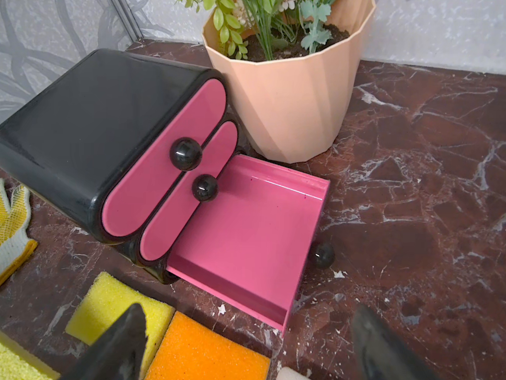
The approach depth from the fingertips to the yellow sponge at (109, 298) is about 157 mm.
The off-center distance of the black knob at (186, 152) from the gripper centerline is 57 mm left.
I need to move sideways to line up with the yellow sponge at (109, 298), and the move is 171 mm left.
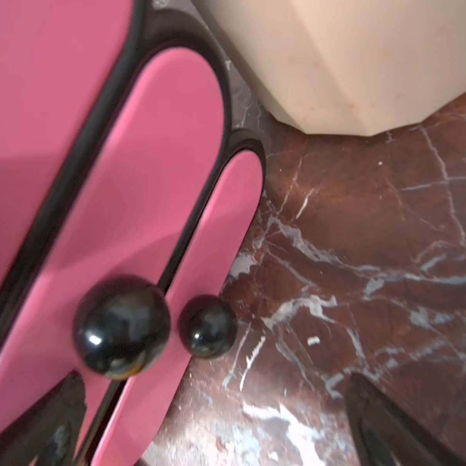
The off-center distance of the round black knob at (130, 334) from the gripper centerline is 26 mm left.
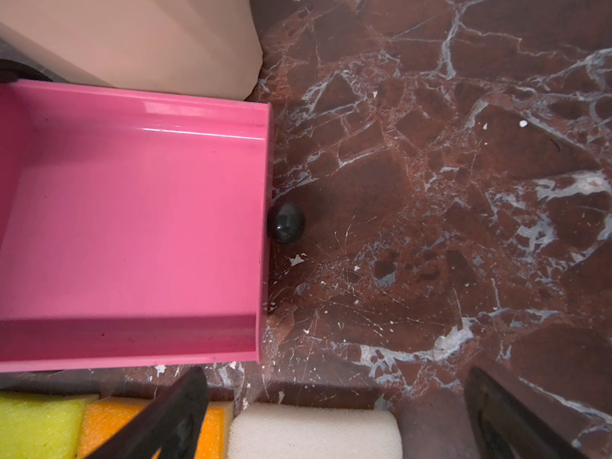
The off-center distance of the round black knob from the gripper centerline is 35 mm left.
